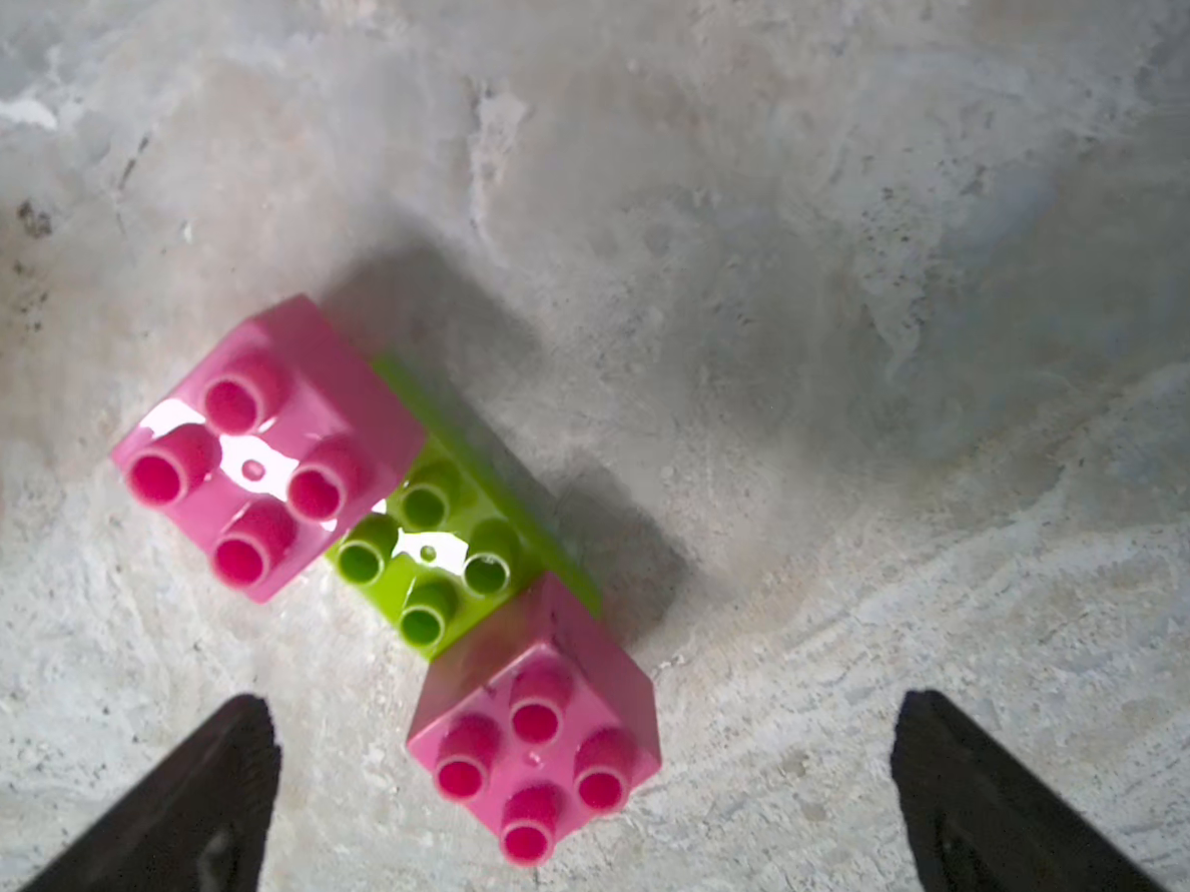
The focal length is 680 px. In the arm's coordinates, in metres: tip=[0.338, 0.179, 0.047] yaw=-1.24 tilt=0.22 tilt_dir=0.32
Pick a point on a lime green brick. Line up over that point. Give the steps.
Lime green brick: at (453, 548)
Going straight down, the gripper lands at: (578, 657)
Gap right in the image: about -0.022 m
Gap up in the image: about 0.010 m
Image right, in the arm's axes = (cos(yaw), sin(yaw)) = (cos(-1.24), sin(-1.24)) = (0.325, -0.946)
Image up, in the arm's axes = (-sin(yaw), cos(yaw)) = (0.946, 0.325)
Move = gap right * image right + gap up * image up = -0.022 * (0.325, -0.946) + 0.010 * (0.946, 0.325) = (0.002, 0.024) m
Goal = tip + move = (0.338, 0.179) + (0.002, 0.024) = (0.340, 0.203) m
Distance to move = sqrt(0.002^2 + 0.024^2) = 0.024 m
Lined up before moving (within 0.02 m)? 0.024 >= 0.02, so no
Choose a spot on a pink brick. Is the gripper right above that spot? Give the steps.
Pink brick: at (279, 439)
Going straight down, the gripper lands at: (578, 657)
Gap right in the image: about -0.044 m
Gap up in the image: about 0.035 m
Image right, in the arm's axes = (cos(yaw), sin(yaw)) = (cos(-1.24), sin(-1.24)) = (0.325, -0.946)
Image up, in the arm's axes = (-sin(yaw), cos(yaw)) = (0.946, 0.325)
Move = gap right * image right + gap up * image up = -0.044 * (0.325, -0.946) + 0.035 * (0.946, 0.325) = (0.019, 0.053) m
Goal = tip + move = (0.338, 0.179) + (0.019, 0.053) = (0.357, 0.232) m
Distance to move = sqrt(0.019^2 + 0.053^2) = 0.056 m
Lined up (within 0.02 m)? 0.056 >= 0.02, so no
